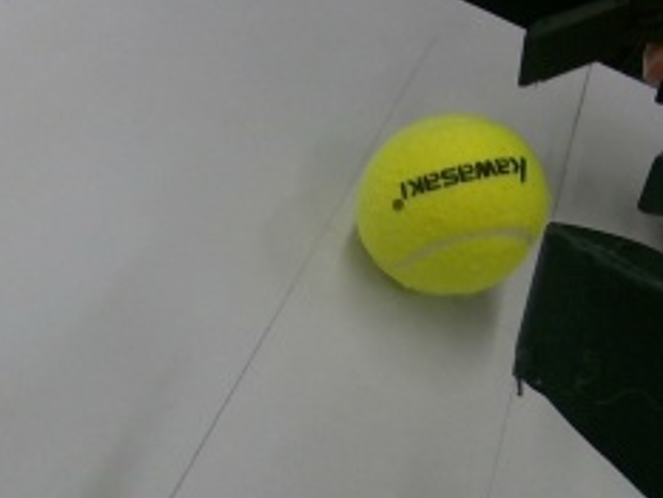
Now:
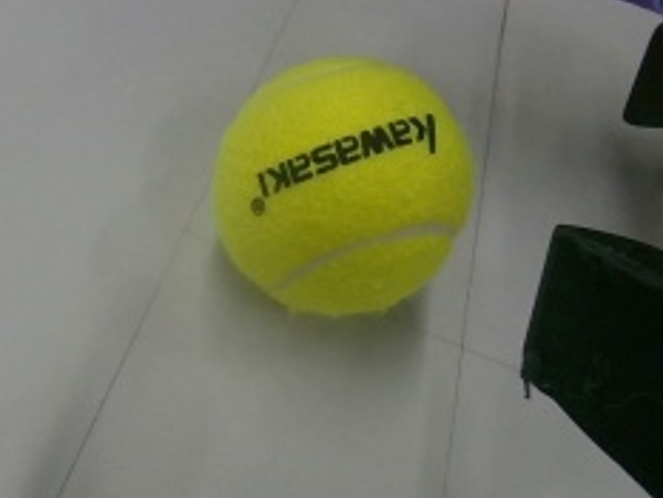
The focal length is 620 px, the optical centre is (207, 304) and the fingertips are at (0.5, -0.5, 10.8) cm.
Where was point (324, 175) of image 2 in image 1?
[448, 188]
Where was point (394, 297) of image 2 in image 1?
[484, 282]
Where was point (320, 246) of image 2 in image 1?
[439, 235]
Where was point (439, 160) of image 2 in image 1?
[526, 188]
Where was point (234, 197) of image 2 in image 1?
[379, 198]
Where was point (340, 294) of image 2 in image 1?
[446, 273]
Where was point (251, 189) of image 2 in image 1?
[394, 193]
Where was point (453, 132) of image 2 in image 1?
[538, 171]
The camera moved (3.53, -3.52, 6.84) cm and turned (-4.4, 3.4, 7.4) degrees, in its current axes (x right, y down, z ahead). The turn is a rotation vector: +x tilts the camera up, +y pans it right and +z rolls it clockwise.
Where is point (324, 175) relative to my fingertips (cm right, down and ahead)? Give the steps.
Same point in image 1: (448, 188)
Lens distortion: small
Without the rotation = (448, 188) rotated by (4.4, -3.4, -7.4) degrees = (391, 113)
Disparity in x = 391 - 324 = 67 px
Pixels from centre = 391 - 207 = 184 px
Depth = (focal length * move right - pixels from centre * move ahead) / disparity = (620 * 3.53 - 184 * 6.84) / 67 = (2188.6 - 1258.56) / 67 = 930.04 / 67 = 13.9 cm
Right of the camera = (x - centre x) * depth / focal length = (324 - 207) * 13.9 / 620 = 2.6 cm
Down from the camera = (y - centre y) * depth / focal length = (175 - 304) * 13.9 / 620 = -2.9 cm
From the fingertips = (right, down, depth) - fingertips = (2.6, -2.9, 13.9) - (0.5, -0.5, 10.8) = (2.1, -2.4, 3.1) cm
Would closing now pinch that exact spot? no
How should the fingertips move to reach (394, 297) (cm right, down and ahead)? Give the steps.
Same point in image 1: (484, 282)
Lens distortion: small
Without the rotation = (484, 282) rotated by (4.4, -3.4, -7.4) degrees = (435, 203)
Disparity in y = 203 - 297 = -94 px
Pixels from centre = 203 - 304 = -101 px
Depth = (focal length * move down - pixels from centre * move ahead) / disparity = (620 * (-3.52) - (-101) * 6.84) / (-94) = (-2182.4 - (-690.84)) / (-94) = -1491.56 / (-94) = 15.9 cm
Right of the camera = (x - centre x) * depth / focal length = (394 - 207) * 15.9 / 620 = 4.8 cm
Down from the camera = (y - centre y) * depth / focal length = (297 - 304) * 15.9 / 620 = -0.2 cm
From the fingertips = (right, down, depth) - fingertips = (4.8, -0.2, 15.9) - (0.5, -0.5, 10.8) = (4.3, 0.3, 5.1) cm
Would closing now pinch that exact spot? no
